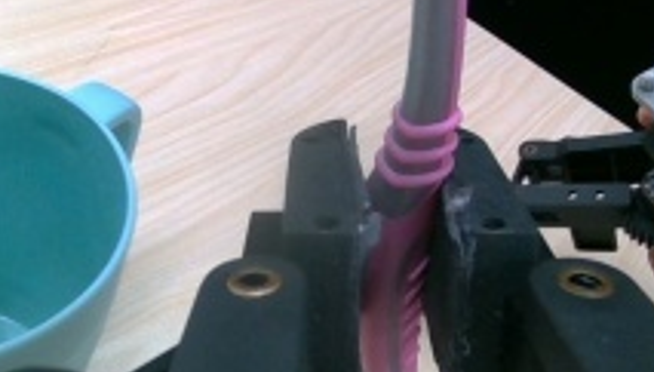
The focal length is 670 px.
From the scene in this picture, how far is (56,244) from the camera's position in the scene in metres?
0.197

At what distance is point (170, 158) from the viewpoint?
0.315m

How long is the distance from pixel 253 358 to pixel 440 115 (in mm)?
39

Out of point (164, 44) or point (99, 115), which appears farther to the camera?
point (164, 44)

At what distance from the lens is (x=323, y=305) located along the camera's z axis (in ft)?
0.263

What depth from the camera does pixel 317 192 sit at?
3.43 inches

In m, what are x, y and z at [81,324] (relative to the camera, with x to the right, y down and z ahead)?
(-0.051, 0.028, 0.139)

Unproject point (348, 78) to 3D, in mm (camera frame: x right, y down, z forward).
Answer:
(14, -69, 421)

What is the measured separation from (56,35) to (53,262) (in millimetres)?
192

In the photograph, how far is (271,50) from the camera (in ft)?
1.355

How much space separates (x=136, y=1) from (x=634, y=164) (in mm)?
293

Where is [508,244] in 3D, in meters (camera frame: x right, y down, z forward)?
(0.021, 0.007, 0.078)

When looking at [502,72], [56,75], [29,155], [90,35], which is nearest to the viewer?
[29,155]

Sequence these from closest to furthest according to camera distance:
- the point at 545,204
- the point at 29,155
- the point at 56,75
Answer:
the point at 29,155
the point at 545,204
the point at 56,75

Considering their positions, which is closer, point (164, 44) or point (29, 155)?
point (29, 155)

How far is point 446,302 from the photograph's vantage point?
8.5 centimetres

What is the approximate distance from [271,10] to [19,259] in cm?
28.6

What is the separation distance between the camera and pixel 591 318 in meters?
0.067

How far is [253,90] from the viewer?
1.235 feet

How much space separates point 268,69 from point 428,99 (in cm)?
32.3

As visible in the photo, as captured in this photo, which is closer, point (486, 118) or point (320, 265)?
point (320, 265)

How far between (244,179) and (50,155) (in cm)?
14.5

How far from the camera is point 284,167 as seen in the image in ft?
1.113
